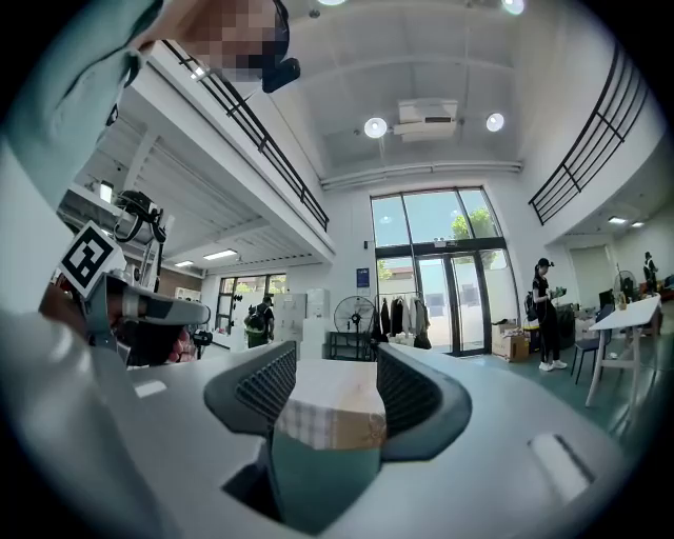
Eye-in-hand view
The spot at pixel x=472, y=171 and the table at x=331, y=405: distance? Straight line: 5.77 meters.
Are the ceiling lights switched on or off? switched on
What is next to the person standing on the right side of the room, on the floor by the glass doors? Cardboard boxes are on the floor next to that person.
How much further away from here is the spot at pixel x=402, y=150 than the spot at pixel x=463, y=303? Something like 0.91 meters.
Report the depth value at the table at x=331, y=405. 0.48 meters or so.
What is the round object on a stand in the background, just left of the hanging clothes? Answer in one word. fan
